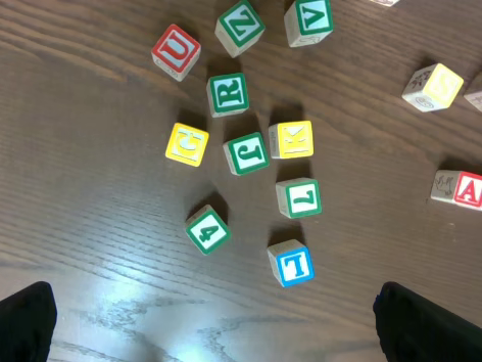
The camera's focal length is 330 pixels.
**Question:** Project the fingertip-to-cube at pixel (290, 261) vector onto the approach axis: how long is it?
**Answer:** Approximately 162 mm

**Question:** Is the closest approach of the TCP's axis to the yellow block at pixel (188, 138) within 41 mm?
**Answer:** Yep

**Question:** sideways move needed to align with the cube at pixel (290, 261)?
**Answer:** 69 mm right

**Question:** Suppose you drive the end effector forward by 80 mm. Would you still come up short of the yellow block at pixel (188, 138)?
**Answer:** Yep

